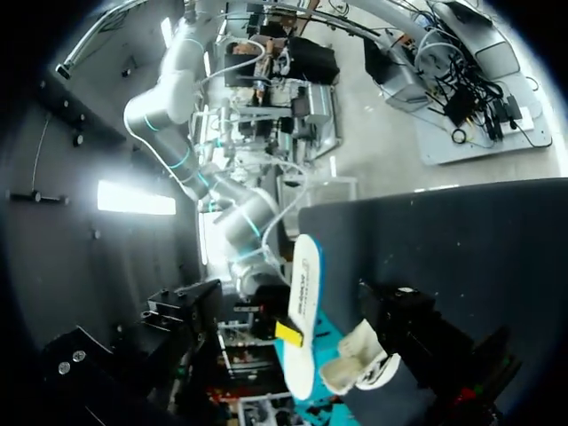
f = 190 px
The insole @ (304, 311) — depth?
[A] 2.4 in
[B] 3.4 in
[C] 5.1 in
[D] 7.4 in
[D]
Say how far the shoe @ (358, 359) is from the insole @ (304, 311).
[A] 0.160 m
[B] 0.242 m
[B]
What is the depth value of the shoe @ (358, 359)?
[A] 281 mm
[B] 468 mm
[A]
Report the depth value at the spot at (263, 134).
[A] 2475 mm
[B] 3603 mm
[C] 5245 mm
[B]
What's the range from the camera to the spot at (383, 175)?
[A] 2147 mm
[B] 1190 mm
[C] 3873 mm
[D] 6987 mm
[B]
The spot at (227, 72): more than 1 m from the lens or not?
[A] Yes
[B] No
[A]
